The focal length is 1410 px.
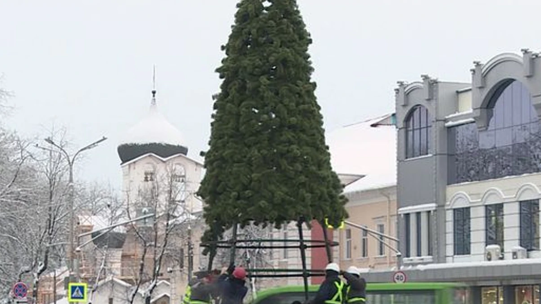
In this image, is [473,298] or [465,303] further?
[473,298]

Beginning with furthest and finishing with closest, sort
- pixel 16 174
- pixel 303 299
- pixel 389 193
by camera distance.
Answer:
pixel 389 193, pixel 16 174, pixel 303 299

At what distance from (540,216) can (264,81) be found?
38328 mm

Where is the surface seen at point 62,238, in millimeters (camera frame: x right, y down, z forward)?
(-10408, 4311, 70618)

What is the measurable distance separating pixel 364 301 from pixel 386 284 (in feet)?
14.5

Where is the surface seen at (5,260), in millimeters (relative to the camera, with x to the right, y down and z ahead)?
(-11119, 4567, 59012)

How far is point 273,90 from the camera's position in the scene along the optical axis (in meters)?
20.6

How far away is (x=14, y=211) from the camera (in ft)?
176

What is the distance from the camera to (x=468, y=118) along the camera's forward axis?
6153cm

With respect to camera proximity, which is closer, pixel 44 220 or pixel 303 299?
pixel 303 299

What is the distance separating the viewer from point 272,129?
2065 centimetres

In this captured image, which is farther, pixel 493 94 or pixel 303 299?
pixel 493 94

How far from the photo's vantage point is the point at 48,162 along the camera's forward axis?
212 feet

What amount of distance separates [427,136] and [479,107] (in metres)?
4.93

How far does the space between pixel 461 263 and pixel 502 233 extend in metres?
2.43

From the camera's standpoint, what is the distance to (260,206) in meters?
20.2

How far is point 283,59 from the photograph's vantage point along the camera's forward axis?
2066cm

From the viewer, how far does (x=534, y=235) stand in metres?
57.5

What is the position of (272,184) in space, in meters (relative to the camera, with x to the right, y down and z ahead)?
(0.03, 0.47, 20.37)

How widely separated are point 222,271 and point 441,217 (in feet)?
132

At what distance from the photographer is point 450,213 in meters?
63.4

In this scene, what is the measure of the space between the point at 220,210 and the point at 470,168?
42.8 m

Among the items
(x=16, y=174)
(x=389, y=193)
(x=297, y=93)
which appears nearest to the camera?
(x=297, y=93)
